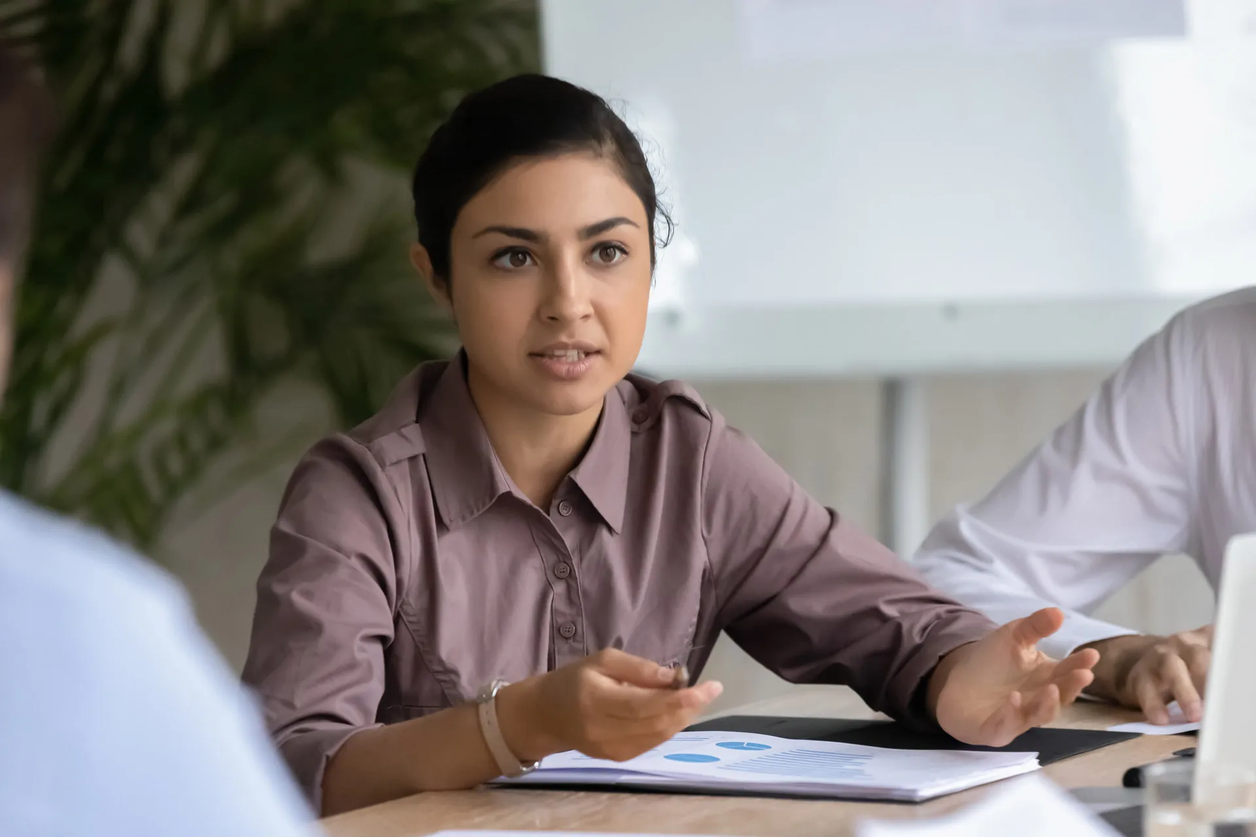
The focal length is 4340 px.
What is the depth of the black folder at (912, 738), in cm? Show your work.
Endpoints: (688, 730), (1096, 747)
Physical span ≈ 24.5 cm
Apparent span = √((1096 - 688)² + (747 - 730)²) = 408 px
Depth = focal length × physical span / apparent span = 4340 × 24.5 / 408 = 260.6 cm
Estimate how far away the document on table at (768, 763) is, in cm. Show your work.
Endpoints: (496, 780), (1039, 766)
Physical span ≈ 31.2 cm
Apparent span = √((1039 - 496)² + (780 - 766)²) = 543 px
Depth = focal length × physical span / apparent span = 4340 × 31.2 / 543 = 249.4 cm
